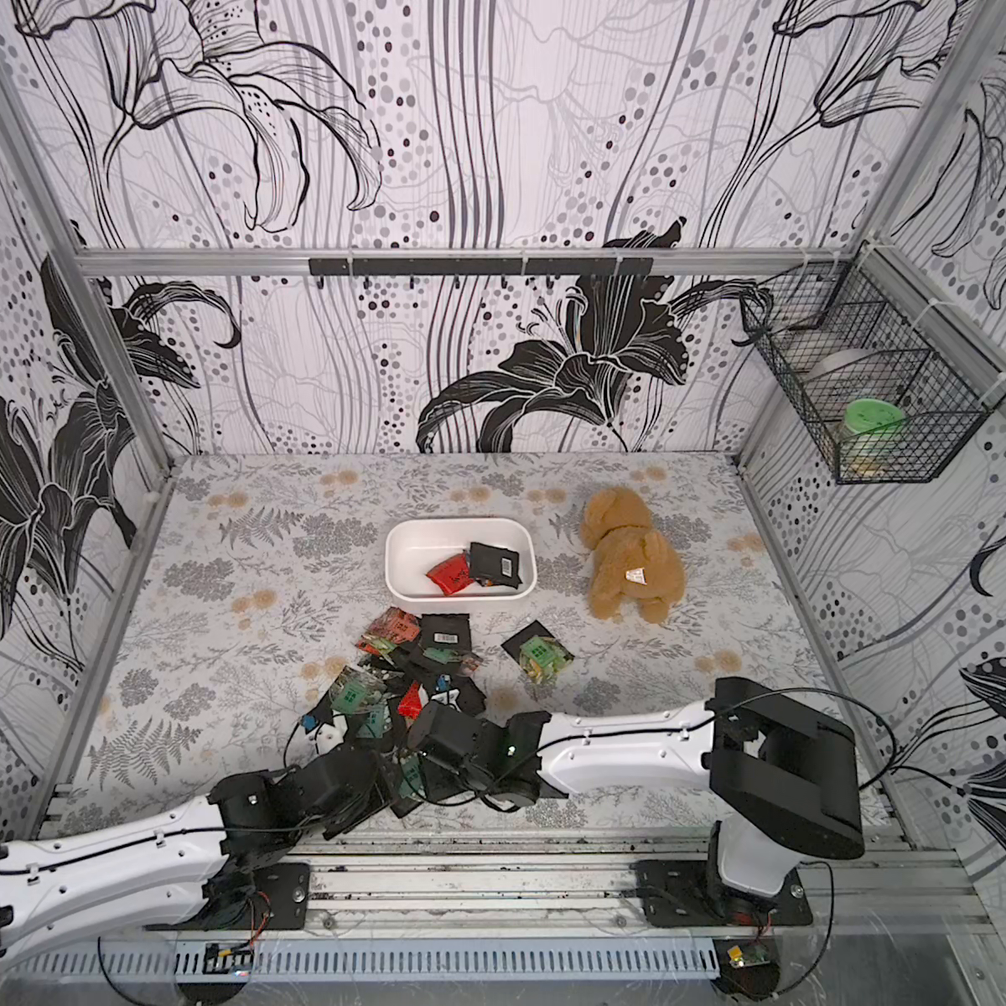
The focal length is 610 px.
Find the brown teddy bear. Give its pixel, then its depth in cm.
(630, 560), 91.9 cm
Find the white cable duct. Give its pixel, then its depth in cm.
(23, 963), 71.9 cm
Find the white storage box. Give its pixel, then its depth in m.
(412, 547), 1.073 m
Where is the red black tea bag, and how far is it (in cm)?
(393, 628), 96.8 cm
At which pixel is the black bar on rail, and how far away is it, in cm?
(600, 267), 93.2 cm
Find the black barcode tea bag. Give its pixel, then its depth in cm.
(445, 638), 95.1 cm
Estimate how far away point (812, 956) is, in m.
0.700
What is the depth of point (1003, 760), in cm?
71.5
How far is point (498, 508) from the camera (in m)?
1.159
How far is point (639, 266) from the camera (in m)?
0.928
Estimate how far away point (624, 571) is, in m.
0.928
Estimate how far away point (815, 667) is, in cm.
94.9
